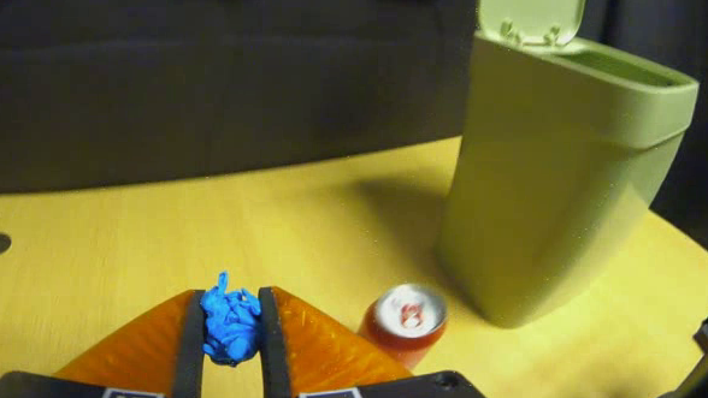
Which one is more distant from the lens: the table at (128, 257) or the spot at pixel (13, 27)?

That would be the table at (128, 257).

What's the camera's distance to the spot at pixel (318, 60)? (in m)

It's 0.457 meters away.

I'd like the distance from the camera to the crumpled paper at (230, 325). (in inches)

4.9 inches or so.

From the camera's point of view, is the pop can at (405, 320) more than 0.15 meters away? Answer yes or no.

yes

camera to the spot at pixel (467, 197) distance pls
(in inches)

Depth: 16.8 inches.

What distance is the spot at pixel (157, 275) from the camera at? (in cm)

About 37.3 centimeters from the camera.

